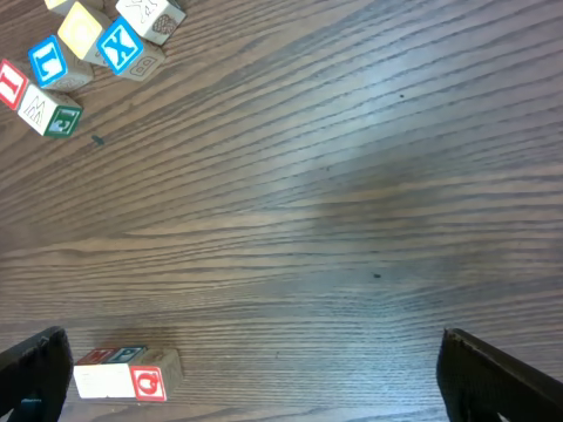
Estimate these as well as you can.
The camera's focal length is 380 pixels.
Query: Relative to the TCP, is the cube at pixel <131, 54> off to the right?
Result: Nope.
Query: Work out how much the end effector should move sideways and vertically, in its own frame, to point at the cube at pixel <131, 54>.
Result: Left 0.085m, then up 0.060m.
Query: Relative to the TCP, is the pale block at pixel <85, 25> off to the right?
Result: Nope.
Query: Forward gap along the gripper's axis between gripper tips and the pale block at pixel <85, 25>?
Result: 0.229m.
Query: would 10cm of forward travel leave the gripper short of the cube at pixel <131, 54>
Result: Yep.
